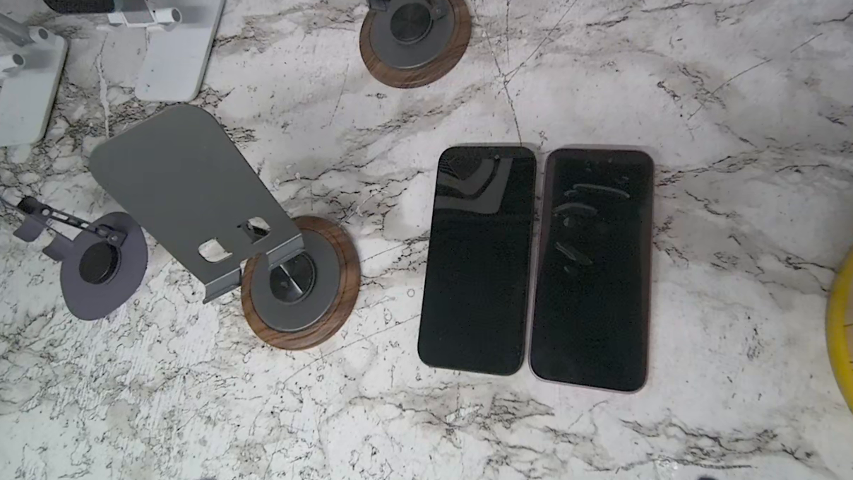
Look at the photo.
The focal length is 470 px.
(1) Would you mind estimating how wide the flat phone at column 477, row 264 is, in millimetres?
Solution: ~71 millimetres
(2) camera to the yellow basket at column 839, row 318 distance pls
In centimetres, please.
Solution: ~26.5 centimetres
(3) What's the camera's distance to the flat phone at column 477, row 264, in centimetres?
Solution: ~32.8 centimetres
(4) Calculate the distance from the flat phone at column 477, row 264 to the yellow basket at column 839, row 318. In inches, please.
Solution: ~8.3 inches
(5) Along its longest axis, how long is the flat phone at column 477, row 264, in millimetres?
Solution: ~149 millimetres
